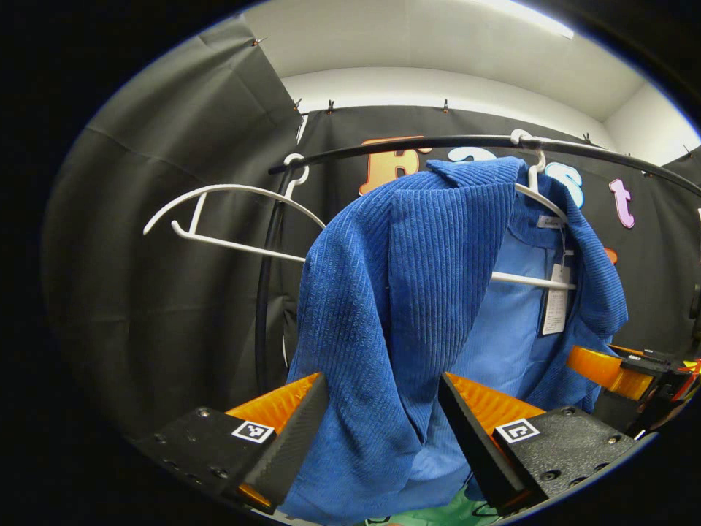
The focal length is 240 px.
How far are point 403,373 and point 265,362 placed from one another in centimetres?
29.1

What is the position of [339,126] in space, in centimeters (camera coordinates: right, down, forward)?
(-8.1, -73.5, 93.4)

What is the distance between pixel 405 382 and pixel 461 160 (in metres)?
0.894

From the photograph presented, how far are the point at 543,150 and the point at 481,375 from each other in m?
0.292

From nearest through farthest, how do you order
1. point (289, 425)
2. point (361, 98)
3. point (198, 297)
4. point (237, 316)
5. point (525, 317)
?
point (289, 425)
point (525, 317)
point (198, 297)
point (237, 316)
point (361, 98)

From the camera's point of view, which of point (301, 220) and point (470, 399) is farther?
point (301, 220)

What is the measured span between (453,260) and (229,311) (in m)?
0.694

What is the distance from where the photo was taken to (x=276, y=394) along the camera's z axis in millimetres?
104

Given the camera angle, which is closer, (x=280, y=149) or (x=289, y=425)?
(x=289, y=425)

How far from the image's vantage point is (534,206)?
187 mm

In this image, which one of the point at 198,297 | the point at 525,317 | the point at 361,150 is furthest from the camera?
the point at 198,297

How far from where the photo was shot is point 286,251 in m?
0.893

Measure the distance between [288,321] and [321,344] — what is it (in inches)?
31.89

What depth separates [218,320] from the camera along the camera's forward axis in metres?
0.585

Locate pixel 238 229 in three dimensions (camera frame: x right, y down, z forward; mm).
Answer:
(-361, -121, 679)

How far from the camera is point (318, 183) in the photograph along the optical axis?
90.2 cm

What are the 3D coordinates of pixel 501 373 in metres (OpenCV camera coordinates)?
(0.138, 0.121, 0.163)

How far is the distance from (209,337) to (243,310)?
0.585ft

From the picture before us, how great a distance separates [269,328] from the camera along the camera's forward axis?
0.795m

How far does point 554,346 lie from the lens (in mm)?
174

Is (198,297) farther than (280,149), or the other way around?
(280,149)

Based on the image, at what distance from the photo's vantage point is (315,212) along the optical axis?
88.2 cm

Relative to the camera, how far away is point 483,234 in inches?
4.56
